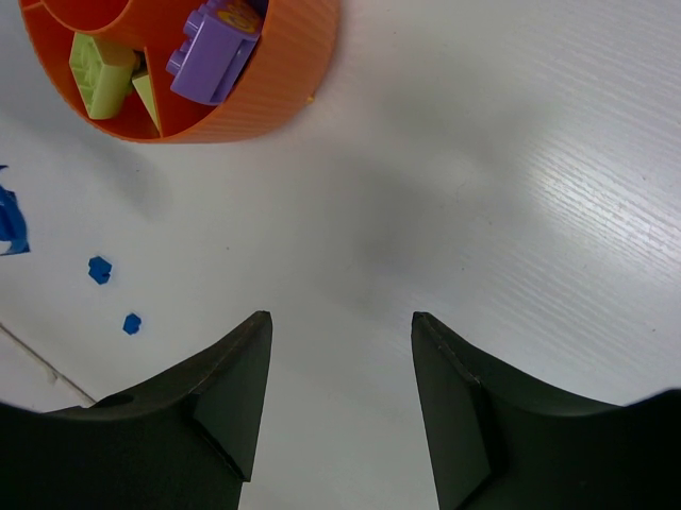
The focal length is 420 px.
<question>If someone blew on the purple lego at pixel (212, 53) from the side facing the middle of the photo, which way would it drift in the image, left or right?
a: left
b: right</question>
<answer>a</answer>
<question>If the gripper moved left, as seen from its wrist camera, would that carry it toward the purple lego at pixel (212, 53)?
a: yes
b: no</question>
<answer>a</answer>
